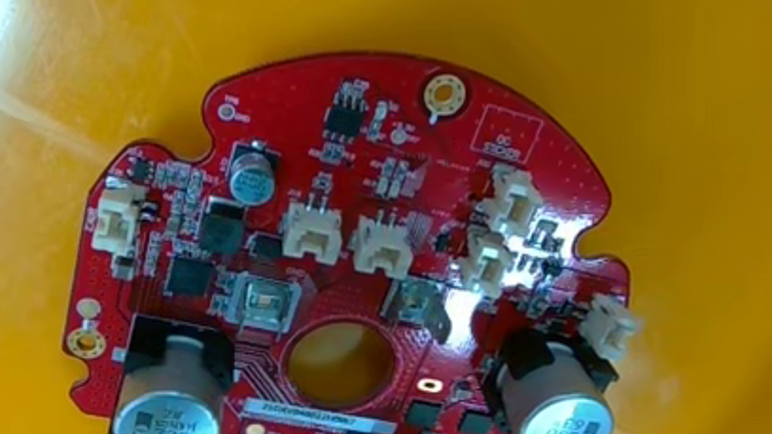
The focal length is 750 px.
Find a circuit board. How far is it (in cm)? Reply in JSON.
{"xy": [347, 287], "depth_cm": 12.1}
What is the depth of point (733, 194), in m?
0.137
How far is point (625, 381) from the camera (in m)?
0.148
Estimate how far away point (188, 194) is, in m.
0.110
